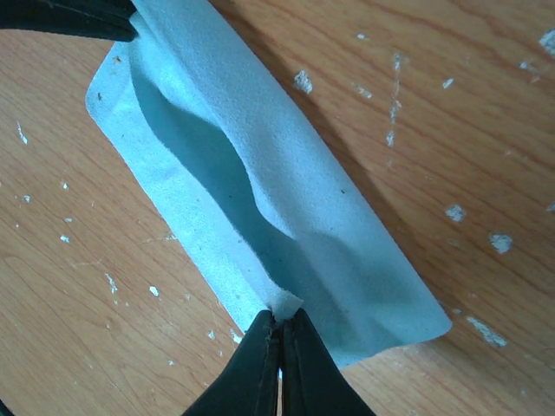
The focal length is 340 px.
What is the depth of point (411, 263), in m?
0.09
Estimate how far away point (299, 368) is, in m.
0.06
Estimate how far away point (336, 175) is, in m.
0.09
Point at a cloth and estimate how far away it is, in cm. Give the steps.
Pixel: (261, 191)
Edge pixels: (130, 21), (368, 357)
Span in pixels = √((368 − 130)² + (357 − 21)²) = 412 px
True span ≈ 12.3 cm
Depth = focal length × true span / span in pixels = 340 × 12.3 / 412 = 10.2 cm
